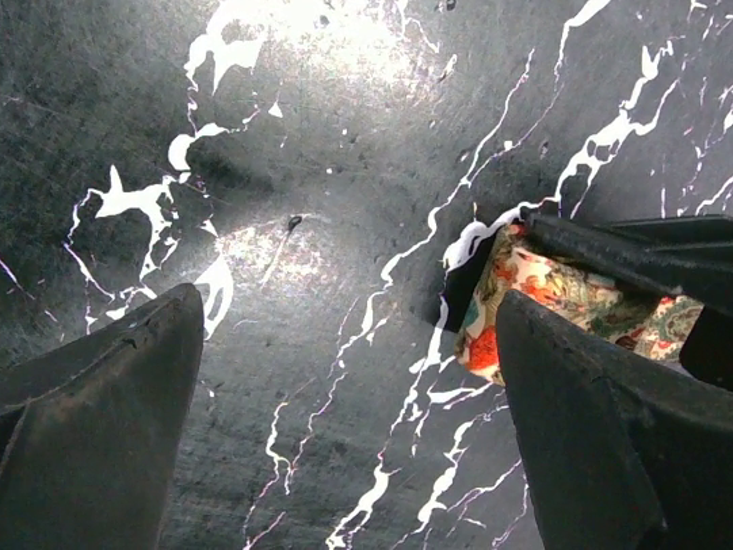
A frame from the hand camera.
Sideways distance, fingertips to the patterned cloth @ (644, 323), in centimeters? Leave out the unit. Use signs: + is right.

+10.2

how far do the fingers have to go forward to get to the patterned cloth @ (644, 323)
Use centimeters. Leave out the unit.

2.3

